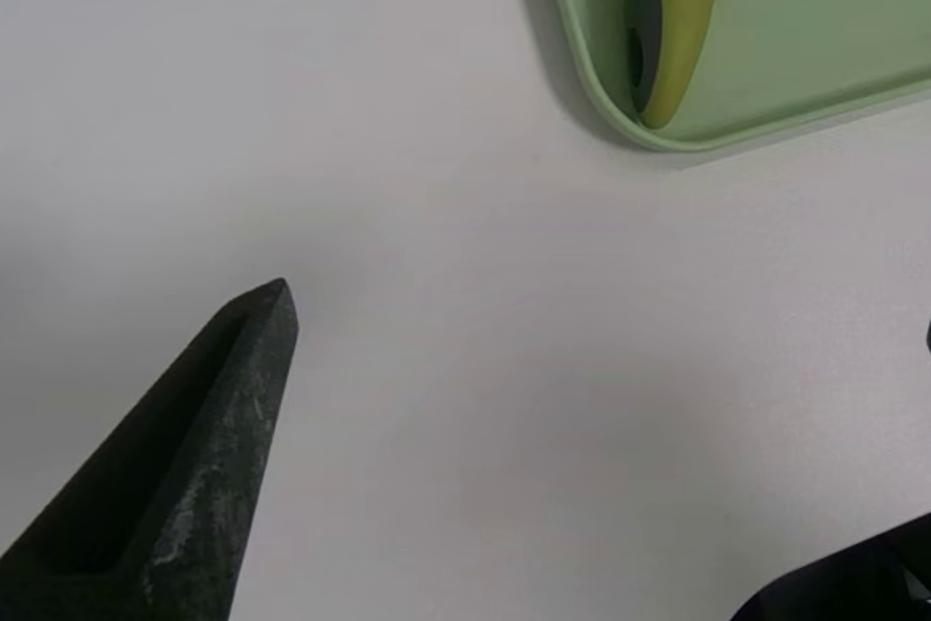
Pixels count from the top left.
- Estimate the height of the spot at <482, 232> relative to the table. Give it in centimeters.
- 0.0 cm
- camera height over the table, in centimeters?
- 25.6 cm
